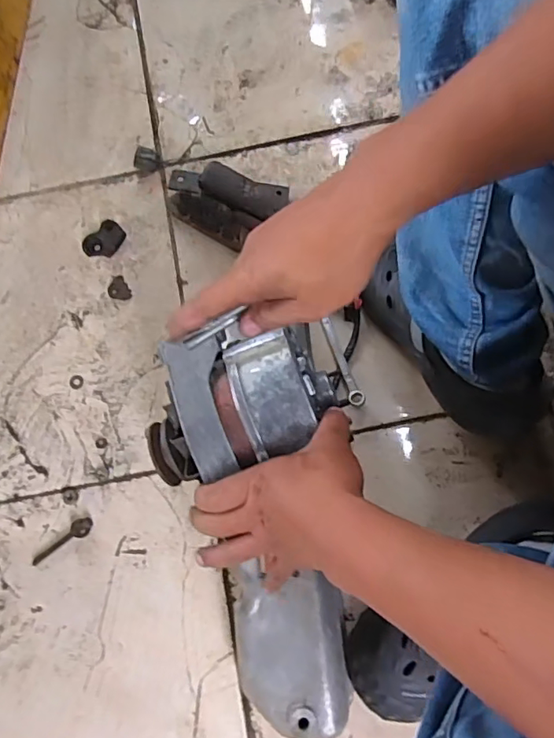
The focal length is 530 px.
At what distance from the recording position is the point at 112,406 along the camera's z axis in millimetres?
647

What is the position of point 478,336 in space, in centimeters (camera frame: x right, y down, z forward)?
(18.2, -2.9, 47.3)

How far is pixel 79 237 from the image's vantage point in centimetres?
69.8

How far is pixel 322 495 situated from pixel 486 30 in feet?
0.979

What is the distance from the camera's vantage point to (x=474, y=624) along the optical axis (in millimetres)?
245

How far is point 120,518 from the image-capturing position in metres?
0.617

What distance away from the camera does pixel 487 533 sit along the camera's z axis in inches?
21.71

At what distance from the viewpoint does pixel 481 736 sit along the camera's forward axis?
0.264 metres

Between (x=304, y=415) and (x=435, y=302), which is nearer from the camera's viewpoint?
(x=304, y=415)

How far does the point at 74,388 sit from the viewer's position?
0.653 meters

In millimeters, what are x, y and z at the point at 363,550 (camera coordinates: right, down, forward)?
(49, 103, 300)

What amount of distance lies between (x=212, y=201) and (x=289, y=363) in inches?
13.25

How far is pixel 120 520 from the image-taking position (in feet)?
2.022

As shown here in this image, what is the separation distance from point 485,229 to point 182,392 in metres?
0.270

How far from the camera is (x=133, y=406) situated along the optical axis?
64.5 cm

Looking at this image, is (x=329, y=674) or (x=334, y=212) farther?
(x=329, y=674)

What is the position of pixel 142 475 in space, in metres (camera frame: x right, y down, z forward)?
(-0.159, 0.126, 0.628)

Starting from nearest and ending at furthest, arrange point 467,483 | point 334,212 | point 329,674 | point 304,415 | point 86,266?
point 334,212, point 304,415, point 329,674, point 467,483, point 86,266

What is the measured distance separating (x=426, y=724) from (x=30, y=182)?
74.8cm

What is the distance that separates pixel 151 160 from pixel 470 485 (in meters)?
0.579

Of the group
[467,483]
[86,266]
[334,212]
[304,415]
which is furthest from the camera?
[86,266]

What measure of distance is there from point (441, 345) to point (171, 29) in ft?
2.058
